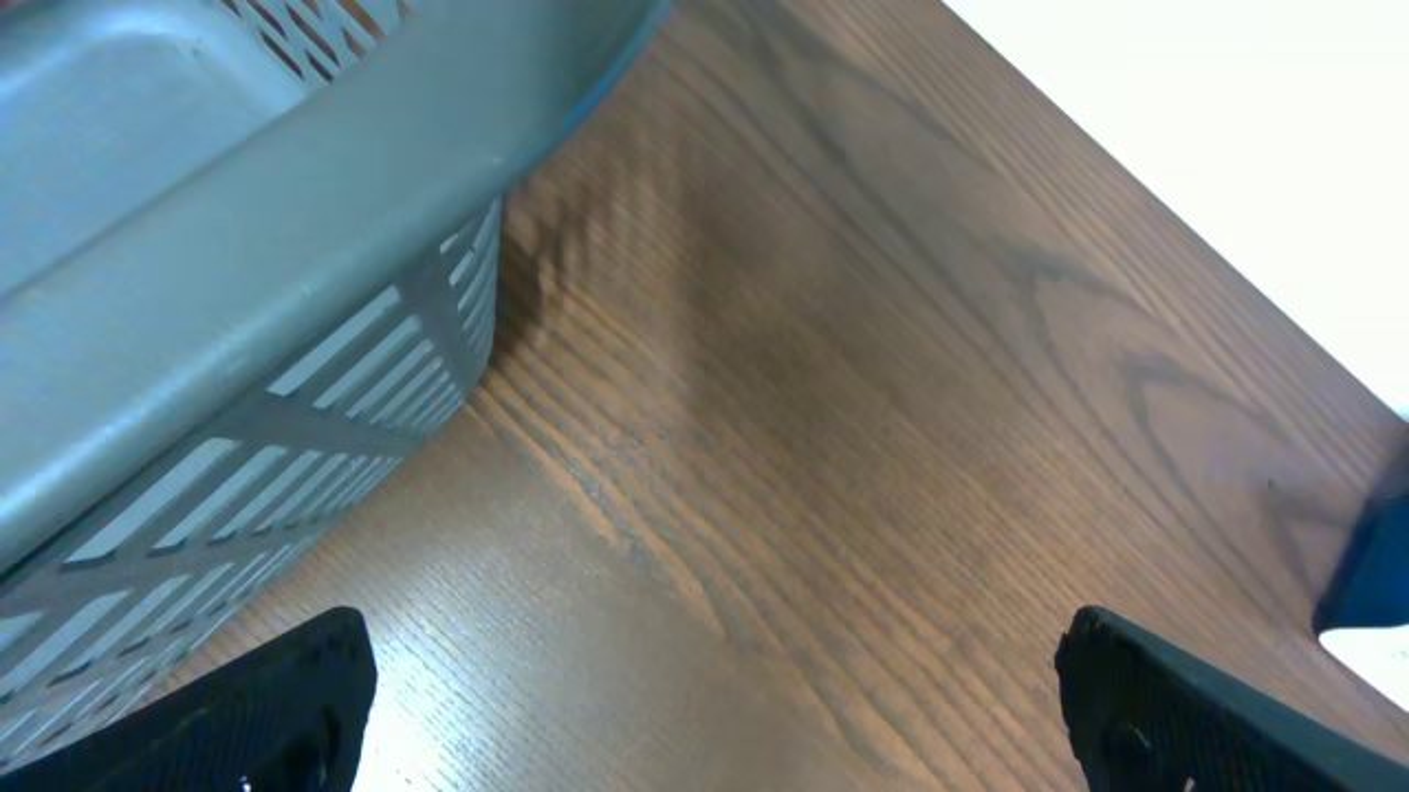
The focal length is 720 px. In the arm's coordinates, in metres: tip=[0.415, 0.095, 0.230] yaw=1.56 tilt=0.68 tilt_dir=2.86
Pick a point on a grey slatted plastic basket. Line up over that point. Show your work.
Grey slatted plastic basket: pixel (252, 210)
Spot straight below the gripper: (597, 570)
Gap right in the image ≈ -0.056 m
Gap up in the image ≈ 0.051 m
Image right, in the arm's axes = (cos(yaw), sin(yaw)) = (cos(1.56), sin(1.56)) = (0.011, 1.000)
Image up, in the arm's axes = (-sin(yaw), cos(yaw)) = (-1.000, 0.011)
Move = gap right × image right + gap up × image up = -0.056 × (0.011, 1.000) + 0.051 × (-1.000, 0.011) = (-0.052, -0.055) m
Target = tip + move = (0.415, 0.095) + (-0.052, -0.055) = (0.363, 0.040) m
Length of the move = √((-0.052)² + (-0.055)²) = 0.076 m
Lined up already (within 0.02 m)? 0.076 ≥ 0.02, so no
